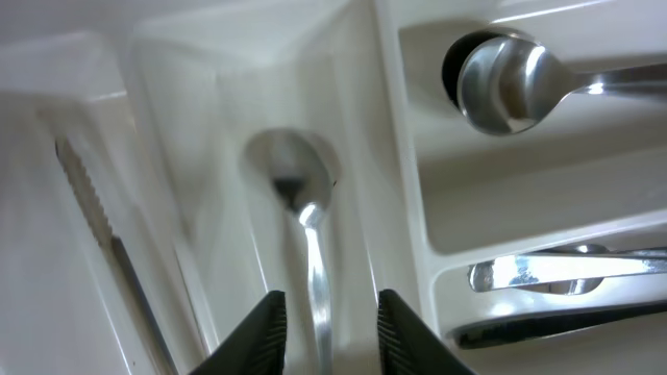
Calculate the distance from pixel [106, 31] to pixel [602, 22].
[A] 199 millimeters
[B] 95 millimeters
[C] 415 millimeters
[D] 46 millimeters
A
I want to know how far pixel [282, 19] is from the camera.
[A] 115 millimeters
[B] 164 millimeters
A
Say the depth of pixel [563, 289].
[A] 100 millimeters
[B] 56 millimeters
[C] 180 millimeters
C
Tell me how far into the scene pixel [525, 315] sits, measured from the camera.
[A] 69 millimeters
[B] 42 millimeters
[C] 182 millimeters
[D] 112 millimeters
C
How far from pixel [491, 285] is pixel [640, 125]?
[A] 107 millimeters
[B] 286 millimeters
[C] 175 millimeters
A
